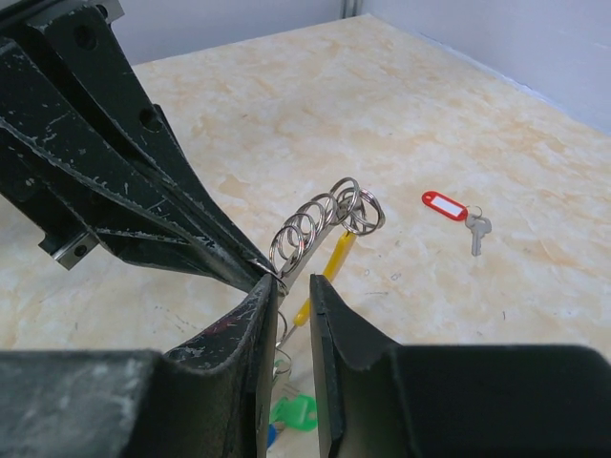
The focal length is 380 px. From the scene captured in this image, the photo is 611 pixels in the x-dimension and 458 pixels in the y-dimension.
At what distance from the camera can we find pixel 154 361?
0.112ft

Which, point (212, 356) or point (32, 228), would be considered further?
point (32, 228)

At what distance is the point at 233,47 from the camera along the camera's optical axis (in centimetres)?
61.9

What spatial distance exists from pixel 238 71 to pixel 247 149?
0.20 m

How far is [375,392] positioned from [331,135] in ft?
1.44

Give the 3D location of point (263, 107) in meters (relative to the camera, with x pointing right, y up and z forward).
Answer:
(-0.055, 0.166, 0.497)

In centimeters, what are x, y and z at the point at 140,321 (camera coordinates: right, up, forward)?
(-12.7, -6.9, 28.7)

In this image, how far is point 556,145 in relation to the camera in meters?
0.46

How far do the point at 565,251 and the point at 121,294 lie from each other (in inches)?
15.74

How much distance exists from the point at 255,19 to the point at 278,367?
0.65m

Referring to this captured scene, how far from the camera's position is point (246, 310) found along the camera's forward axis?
0.10 meters

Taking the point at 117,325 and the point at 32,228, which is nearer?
the point at 117,325

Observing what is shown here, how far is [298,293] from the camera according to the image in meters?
0.31

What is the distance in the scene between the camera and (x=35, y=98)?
0.386ft

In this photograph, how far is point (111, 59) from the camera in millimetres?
131

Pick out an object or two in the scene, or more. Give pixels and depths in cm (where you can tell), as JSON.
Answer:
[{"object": "green tag", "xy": [298, 412], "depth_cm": 24.5}, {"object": "yellow tag", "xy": [325, 272]}]

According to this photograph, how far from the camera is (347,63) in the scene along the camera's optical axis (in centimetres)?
59.3

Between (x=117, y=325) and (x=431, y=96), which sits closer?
(x=117, y=325)
